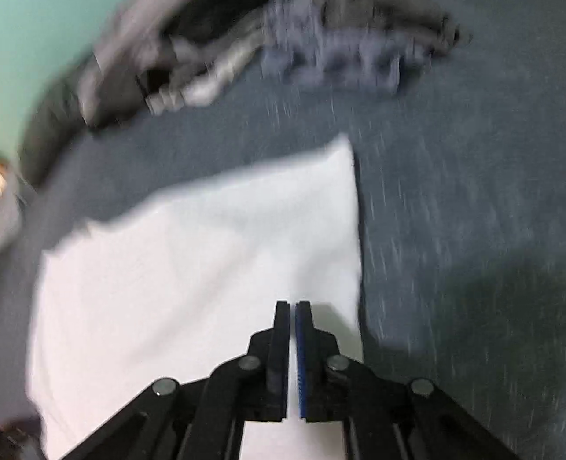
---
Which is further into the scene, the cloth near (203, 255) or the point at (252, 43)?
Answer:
The point at (252, 43)
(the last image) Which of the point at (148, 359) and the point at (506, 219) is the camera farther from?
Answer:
The point at (148, 359)
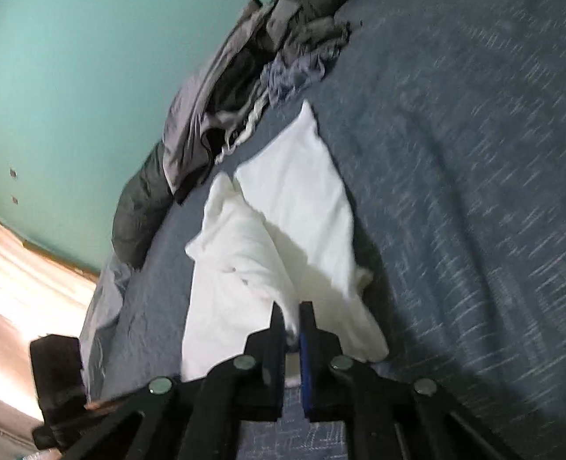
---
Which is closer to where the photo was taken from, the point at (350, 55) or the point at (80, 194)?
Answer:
The point at (350, 55)
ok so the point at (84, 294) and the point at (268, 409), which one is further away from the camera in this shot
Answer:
The point at (84, 294)
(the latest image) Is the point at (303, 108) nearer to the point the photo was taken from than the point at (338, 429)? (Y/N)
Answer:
N
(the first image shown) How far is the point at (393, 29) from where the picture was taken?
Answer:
176 mm
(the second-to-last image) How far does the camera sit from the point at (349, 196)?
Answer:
144 mm
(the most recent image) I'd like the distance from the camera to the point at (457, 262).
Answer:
104 mm
